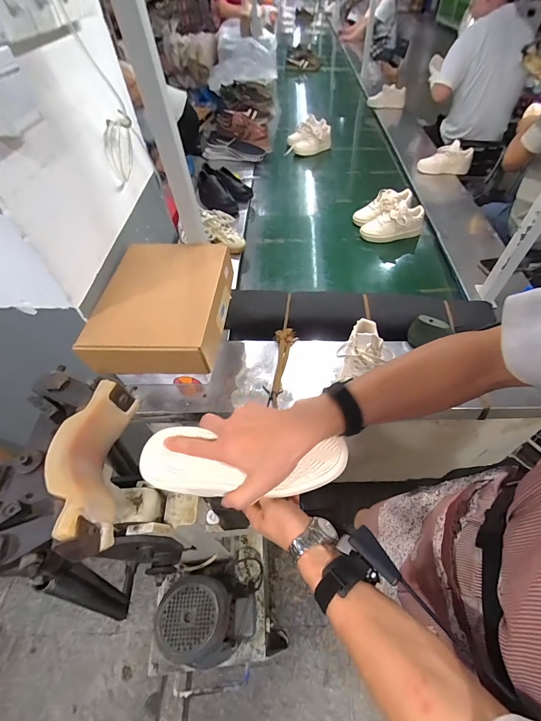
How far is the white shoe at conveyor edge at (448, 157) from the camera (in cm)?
153.4
